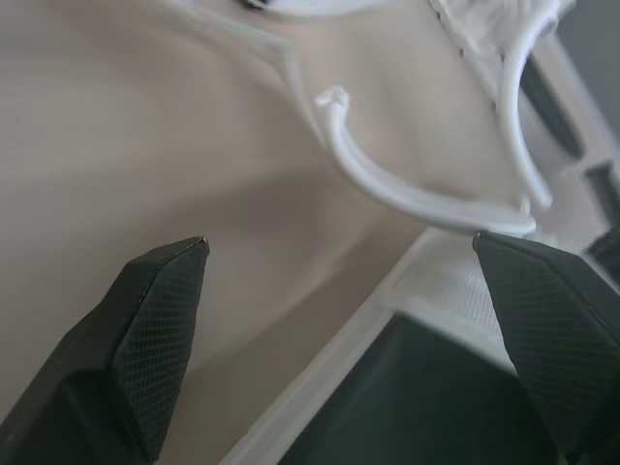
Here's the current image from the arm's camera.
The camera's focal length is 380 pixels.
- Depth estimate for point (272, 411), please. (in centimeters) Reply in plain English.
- Point (272, 411) has a depth from the camera of 10.1 cm.
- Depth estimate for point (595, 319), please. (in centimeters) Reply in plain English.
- Point (595, 319) has a depth from the camera of 6.0 cm.
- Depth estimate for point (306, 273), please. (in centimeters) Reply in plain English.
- Point (306, 273) has a depth from the camera of 13.3 cm.
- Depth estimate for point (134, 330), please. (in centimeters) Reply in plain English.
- Point (134, 330) has a depth from the camera of 6.1 cm.
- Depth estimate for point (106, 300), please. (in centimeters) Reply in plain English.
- Point (106, 300) has a depth from the camera of 6.5 cm.
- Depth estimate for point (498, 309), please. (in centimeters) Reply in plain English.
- Point (498, 309) has a depth from the camera of 9.0 cm.
